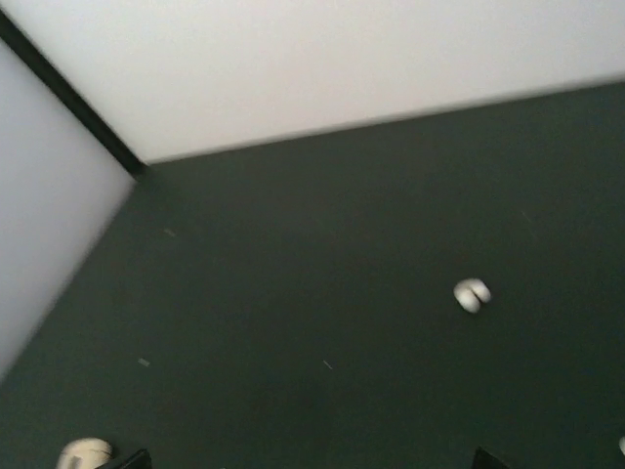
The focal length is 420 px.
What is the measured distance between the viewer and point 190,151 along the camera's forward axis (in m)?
0.818

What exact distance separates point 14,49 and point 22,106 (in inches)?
3.67

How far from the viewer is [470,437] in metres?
0.324

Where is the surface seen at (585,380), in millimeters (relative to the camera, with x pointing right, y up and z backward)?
(204, -109, -319)

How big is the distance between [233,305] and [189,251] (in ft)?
0.482

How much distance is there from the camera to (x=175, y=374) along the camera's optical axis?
480 mm

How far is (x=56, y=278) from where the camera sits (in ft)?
2.500

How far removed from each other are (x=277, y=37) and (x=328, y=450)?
51.2 cm

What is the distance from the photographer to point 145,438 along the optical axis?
443 millimetres

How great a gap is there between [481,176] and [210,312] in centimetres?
35.9

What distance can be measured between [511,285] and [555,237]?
0.065 m

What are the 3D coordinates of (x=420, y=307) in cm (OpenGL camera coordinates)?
(10.4, -7.0, -41.1)

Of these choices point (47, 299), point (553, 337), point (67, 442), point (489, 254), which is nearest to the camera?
point (553, 337)

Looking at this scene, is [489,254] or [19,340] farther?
[19,340]

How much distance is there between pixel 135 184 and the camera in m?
0.831

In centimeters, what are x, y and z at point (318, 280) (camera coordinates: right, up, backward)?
(0.7, -5.3, -48.4)

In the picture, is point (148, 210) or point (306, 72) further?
point (148, 210)

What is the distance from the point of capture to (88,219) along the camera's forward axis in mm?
826

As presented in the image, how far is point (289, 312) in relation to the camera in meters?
0.471

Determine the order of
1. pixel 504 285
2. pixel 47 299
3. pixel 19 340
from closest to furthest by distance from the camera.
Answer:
pixel 504 285 → pixel 19 340 → pixel 47 299

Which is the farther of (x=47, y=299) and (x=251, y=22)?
(x=47, y=299)

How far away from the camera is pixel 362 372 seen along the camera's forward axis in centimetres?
39.2

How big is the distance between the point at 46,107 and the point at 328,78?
0.538 metres
